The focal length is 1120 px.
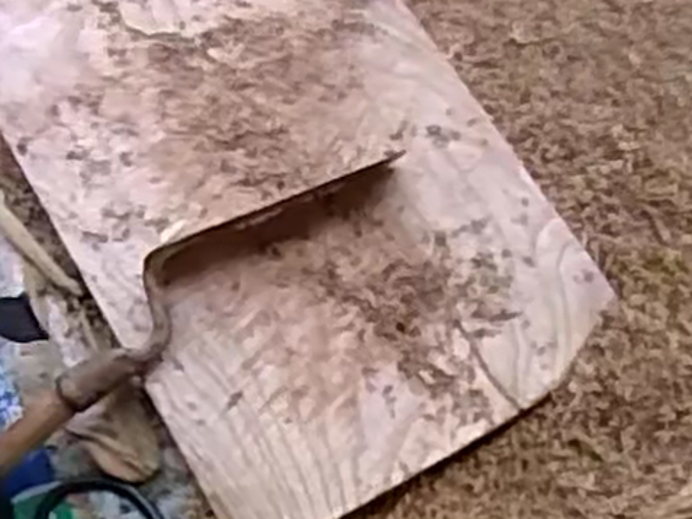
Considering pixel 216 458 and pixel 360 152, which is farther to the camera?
pixel 360 152

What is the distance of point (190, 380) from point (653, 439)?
305mm

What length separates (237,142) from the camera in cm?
78.4

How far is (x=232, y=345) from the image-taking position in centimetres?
73.7

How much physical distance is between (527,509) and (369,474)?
11.3 cm

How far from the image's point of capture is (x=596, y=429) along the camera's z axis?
0.75 metres

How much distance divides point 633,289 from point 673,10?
9.51 inches

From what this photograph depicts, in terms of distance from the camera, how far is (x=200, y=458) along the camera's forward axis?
0.71 meters

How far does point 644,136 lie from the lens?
79.8cm

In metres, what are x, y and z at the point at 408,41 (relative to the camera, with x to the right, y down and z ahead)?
(0.045, -0.159, 0.813)

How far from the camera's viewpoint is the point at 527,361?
2.431 feet

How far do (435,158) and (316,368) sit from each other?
173 mm

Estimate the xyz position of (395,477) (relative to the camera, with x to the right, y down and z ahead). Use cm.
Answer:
(3.1, 13.8, 71.6)

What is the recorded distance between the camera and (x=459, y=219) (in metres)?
0.77

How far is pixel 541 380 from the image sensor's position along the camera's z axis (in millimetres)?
738

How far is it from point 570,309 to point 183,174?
0.28 m

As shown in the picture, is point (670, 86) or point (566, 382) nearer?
point (566, 382)

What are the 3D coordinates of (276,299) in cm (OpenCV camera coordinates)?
(-4.7, 2.7, 74.9)

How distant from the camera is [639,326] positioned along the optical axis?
2.469 ft

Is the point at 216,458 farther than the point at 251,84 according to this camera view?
No

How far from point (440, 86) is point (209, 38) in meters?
0.17
